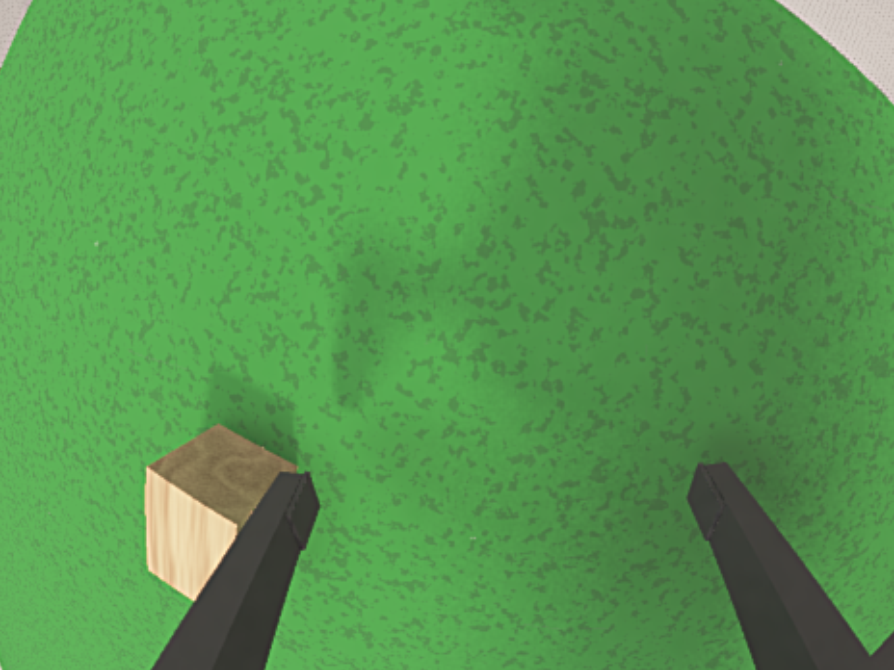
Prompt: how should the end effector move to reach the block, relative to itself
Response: 0.073 m left, 0.006 m down, 0.006 m back

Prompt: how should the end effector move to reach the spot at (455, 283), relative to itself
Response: 0.012 m left, 0.035 m up, 0.037 m forward

